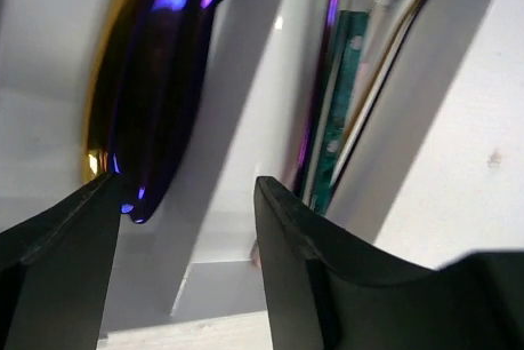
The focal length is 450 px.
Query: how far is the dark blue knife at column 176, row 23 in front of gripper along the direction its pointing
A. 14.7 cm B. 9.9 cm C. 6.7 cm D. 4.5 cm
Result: D
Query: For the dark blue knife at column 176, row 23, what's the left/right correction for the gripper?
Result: 0.4 cm to the left
